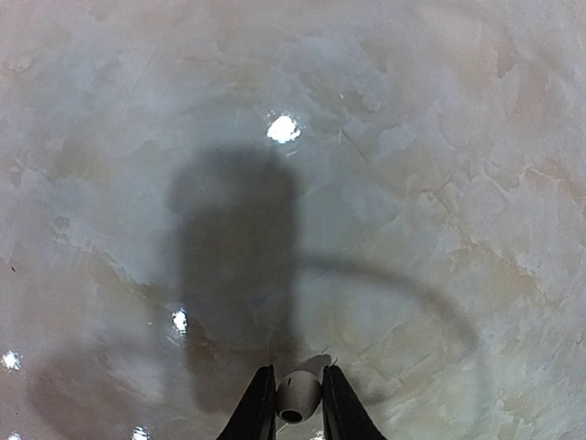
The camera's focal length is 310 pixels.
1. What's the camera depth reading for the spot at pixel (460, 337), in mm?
105
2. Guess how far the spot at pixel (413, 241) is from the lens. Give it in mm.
96
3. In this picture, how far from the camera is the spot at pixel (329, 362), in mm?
99
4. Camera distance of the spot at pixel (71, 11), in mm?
73
